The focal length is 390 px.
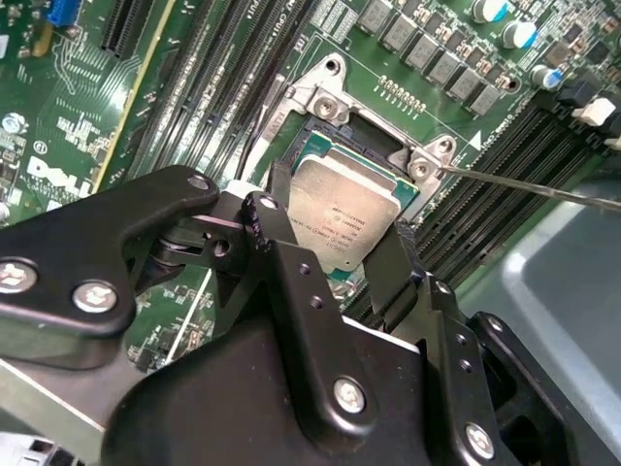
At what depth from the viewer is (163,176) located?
10.1 centimetres

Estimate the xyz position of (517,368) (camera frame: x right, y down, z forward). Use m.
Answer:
(0.055, 0.036, 0.101)

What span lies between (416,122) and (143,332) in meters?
0.17

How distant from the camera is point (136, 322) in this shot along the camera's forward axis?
0.663 feet

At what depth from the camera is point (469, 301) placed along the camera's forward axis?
194mm

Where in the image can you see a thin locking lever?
(534, 186)

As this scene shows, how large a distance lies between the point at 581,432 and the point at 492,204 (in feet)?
0.34

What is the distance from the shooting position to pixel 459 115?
15.1 cm

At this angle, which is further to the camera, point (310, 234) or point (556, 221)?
point (556, 221)

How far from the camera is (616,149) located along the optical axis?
14.6cm

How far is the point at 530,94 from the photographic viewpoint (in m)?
0.15

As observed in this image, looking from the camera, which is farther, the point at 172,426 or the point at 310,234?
the point at 310,234

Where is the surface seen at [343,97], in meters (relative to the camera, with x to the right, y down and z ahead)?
(0.013, -0.050, 0.144)

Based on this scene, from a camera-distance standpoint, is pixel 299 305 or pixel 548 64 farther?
pixel 548 64

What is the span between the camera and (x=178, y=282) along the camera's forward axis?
18.9 cm

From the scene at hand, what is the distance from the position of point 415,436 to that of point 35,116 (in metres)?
0.17

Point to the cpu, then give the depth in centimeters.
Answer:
[343,209], 14.3 centimeters

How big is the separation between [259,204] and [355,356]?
55 mm

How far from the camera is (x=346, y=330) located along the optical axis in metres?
0.08
